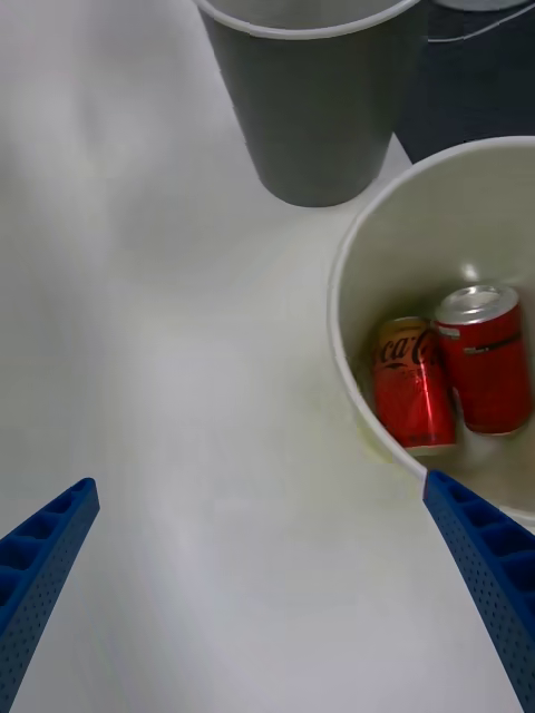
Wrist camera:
Of the green bin @ (379, 240) and pixel (373, 408), which is a longer way from the camera? Answer: pixel (373, 408)
Of the can @ (486, 361) and pixel (229, 233), which is a longer way from the camera? Answer: pixel (229, 233)
Of pixel (96, 252) and pixel (507, 237), which is a longer way from the camera? Answer: pixel (96, 252)
Give me the range from the camera to pixel (127, 201). Use centimeters. Answer: 55.4
In three-dimensional space, how far apart are the green bin @ (379, 240) and pixel (127, 201)? Use centimeters. Answer: 39.2
Report the depth value at pixel (30, 174). Use centimeters. Answer: 58.3
